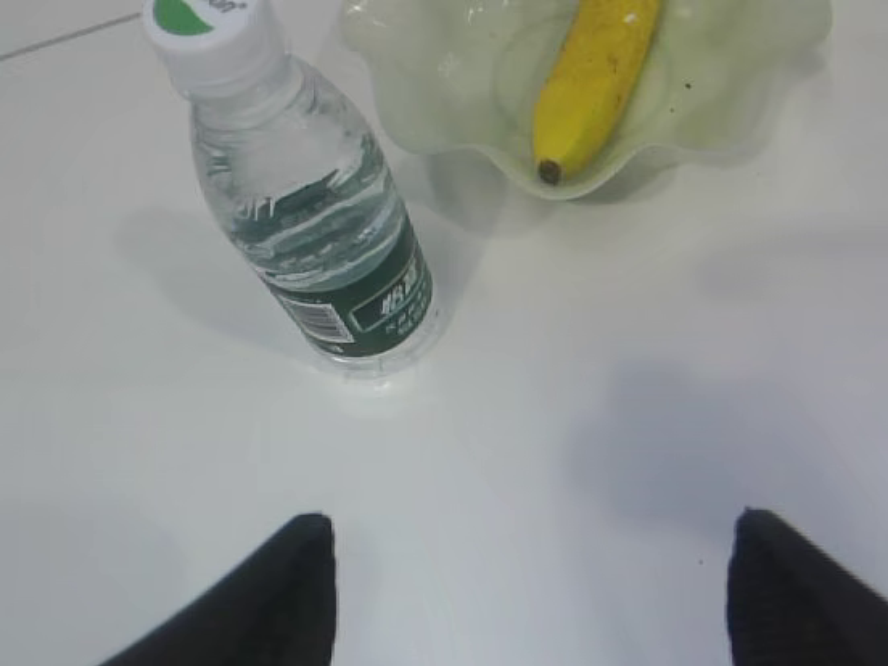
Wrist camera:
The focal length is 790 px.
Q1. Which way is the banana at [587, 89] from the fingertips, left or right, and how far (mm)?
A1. Best guess: 28mm right.

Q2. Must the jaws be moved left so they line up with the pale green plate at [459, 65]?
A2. yes

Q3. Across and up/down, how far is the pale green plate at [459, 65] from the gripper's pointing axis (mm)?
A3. It's 34mm left and 67mm up in the gripper's frame.

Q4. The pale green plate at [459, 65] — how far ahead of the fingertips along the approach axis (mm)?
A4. The pale green plate at [459, 65]: 340mm.

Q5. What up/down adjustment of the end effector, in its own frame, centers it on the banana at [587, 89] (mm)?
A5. In the gripper frame, the vertical correction needed to align with the banana at [587, 89] is 58mm up.

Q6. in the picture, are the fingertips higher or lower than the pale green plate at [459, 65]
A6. In the picture, the fingertips appear lower than the pale green plate at [459, 65].

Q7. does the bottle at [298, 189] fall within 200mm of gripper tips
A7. yes

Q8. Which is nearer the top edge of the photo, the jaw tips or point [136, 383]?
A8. Point [136, 383] is nearer the top of the photo than the jaw tips.

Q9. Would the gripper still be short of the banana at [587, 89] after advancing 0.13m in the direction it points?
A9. yes

